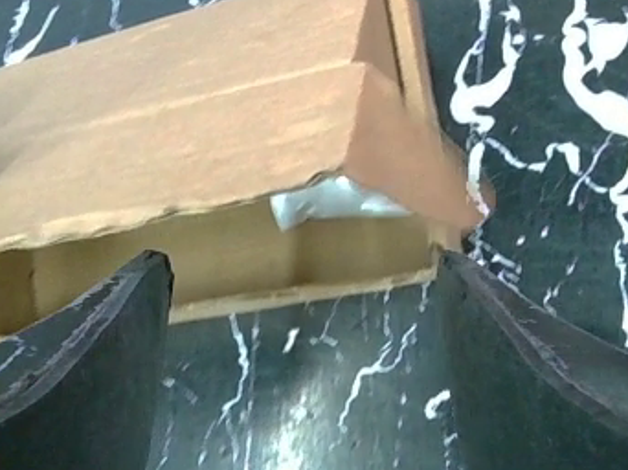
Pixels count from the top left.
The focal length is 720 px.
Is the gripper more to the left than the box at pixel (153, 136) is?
no

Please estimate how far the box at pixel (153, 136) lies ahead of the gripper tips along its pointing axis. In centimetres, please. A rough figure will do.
2 centimetres

